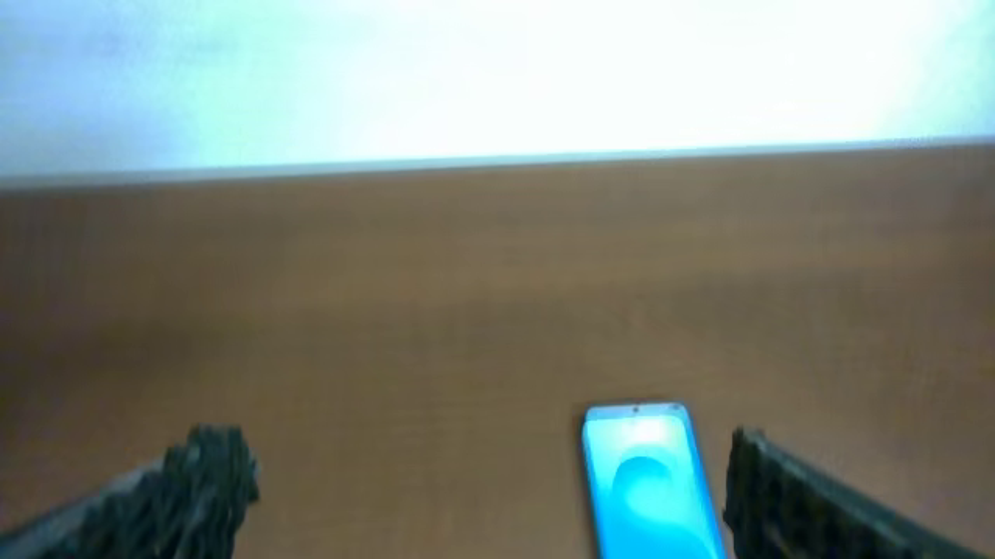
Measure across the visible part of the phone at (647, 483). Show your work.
Physical span ≈ 7.4 cm
Edge pixels: (592, 492), (704, 475)
Span in the image = √((704 - 592)² + (492 - 475)²) = 113 px
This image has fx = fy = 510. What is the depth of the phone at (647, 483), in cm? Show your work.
Distance = focal length × physical span / span in the image = 510 × 7.4 / 113 = 33.4 cm
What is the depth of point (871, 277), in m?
0.419
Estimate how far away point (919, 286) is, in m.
0.418
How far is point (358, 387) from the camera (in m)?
0.344
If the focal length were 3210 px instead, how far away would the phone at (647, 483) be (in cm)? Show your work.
Distance = focal length × physical span / span in the image = 3210 × 7.4 / 113 = 210.2 cm
